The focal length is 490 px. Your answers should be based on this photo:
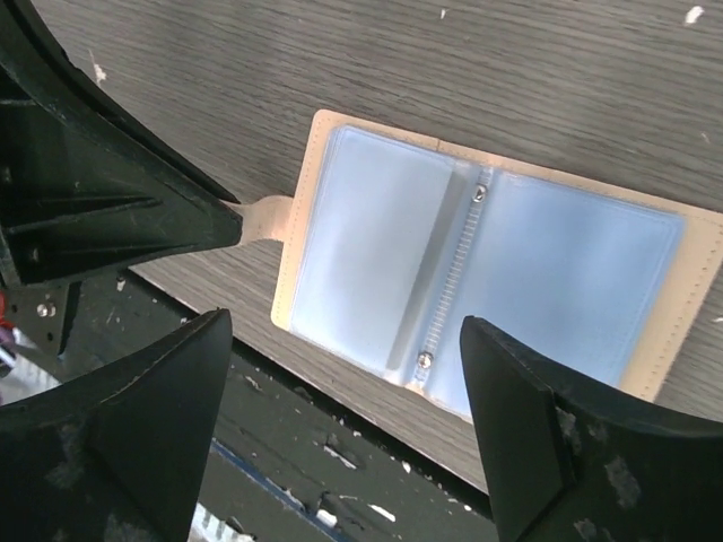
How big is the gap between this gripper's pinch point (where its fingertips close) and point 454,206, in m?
0.072

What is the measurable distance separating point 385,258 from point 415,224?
0.019m

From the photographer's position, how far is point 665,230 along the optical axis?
16.3 cm

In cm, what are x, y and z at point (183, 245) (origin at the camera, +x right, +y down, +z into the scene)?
(-6.9, -1.0, 18.7)

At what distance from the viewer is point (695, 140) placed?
0.156 metres

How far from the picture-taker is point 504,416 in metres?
0.109

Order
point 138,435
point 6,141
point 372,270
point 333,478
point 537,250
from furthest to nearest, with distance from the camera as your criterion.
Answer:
point 333,478 > point 372,270 > point 537,250 > point 6,141 > point 138,435

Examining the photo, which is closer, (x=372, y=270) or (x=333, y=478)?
(x=372, y=270)

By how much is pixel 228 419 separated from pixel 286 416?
1.58 inches

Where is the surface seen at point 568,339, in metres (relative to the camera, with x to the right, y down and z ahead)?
(0.076, 0.025, 0.180)

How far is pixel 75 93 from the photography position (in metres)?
0.151

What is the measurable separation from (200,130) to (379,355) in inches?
5.59

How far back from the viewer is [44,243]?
0.166 meters

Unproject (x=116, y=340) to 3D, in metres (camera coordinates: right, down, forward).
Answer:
(-0.151, 0.043, 0.298)

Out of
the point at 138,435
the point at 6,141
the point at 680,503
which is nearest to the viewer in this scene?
the point at 680,503

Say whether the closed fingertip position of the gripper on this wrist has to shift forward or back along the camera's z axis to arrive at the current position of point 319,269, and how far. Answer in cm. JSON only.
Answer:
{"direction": "forward", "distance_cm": 7.0}

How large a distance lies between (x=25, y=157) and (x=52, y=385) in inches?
9.73

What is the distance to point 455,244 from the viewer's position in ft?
0.626

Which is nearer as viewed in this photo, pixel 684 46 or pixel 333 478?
pixel 684 46

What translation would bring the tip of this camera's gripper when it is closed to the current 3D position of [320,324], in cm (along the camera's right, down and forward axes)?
(-1.3, 0.7, 7.5)

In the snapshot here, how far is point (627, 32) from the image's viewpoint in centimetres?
15.9

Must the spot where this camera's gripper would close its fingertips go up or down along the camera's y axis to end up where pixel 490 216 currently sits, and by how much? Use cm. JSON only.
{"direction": "up", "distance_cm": 3.8}

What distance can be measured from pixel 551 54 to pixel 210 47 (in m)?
0.155

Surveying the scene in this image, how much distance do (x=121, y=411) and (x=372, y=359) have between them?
0.465ft

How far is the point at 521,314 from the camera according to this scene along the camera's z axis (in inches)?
7.27

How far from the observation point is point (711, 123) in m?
0.154

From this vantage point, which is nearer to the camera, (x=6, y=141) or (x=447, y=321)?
(x=6, y=141)
